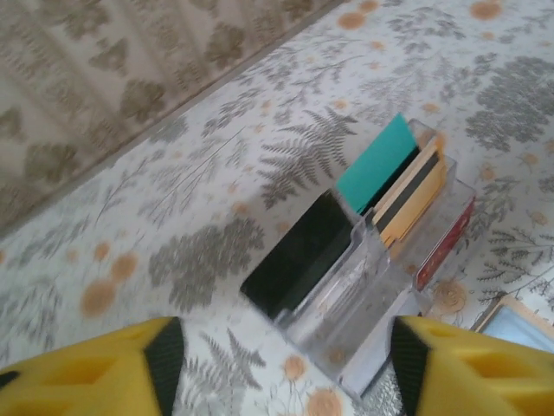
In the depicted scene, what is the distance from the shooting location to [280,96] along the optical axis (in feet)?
1.47

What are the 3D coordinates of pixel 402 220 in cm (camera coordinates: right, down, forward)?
(9.7, 1.0, 26.8)

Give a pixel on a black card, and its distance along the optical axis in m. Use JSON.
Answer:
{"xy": [299, 251], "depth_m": 0.232}

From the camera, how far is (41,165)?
42.4 centimetres

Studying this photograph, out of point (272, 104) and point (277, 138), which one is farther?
point (272, 104)

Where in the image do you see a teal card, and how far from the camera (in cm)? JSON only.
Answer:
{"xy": [376, 160], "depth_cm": 26.3}

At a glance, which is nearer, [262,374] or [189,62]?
[262,374]

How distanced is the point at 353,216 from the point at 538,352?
0.18 m

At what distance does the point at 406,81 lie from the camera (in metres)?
0.43

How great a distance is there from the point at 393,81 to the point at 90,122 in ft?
1.29

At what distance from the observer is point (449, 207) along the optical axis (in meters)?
0.34

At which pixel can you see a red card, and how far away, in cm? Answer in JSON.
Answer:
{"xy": [446, 247], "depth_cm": 29.5}

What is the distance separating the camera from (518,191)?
336mm

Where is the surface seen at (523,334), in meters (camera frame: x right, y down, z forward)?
(0.198, 0.103, 0.272)

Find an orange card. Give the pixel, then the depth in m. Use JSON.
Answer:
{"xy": [415, 195], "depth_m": 0.271}

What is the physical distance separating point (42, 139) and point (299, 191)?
0.32 m

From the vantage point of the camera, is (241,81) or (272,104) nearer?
(272,104)

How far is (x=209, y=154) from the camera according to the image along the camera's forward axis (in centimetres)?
42.4

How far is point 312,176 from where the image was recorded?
1.260 feet

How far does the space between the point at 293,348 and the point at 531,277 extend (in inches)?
8.78

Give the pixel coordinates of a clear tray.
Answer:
(363,286)

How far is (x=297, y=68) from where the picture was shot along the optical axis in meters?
0.47
